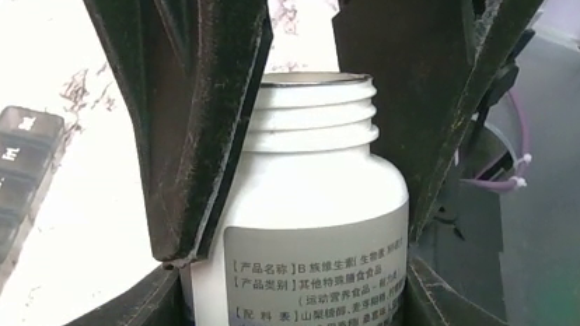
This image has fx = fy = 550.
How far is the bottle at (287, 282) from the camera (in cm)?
11.4
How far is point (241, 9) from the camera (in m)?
0.079
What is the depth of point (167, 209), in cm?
10.2
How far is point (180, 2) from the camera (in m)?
0.085
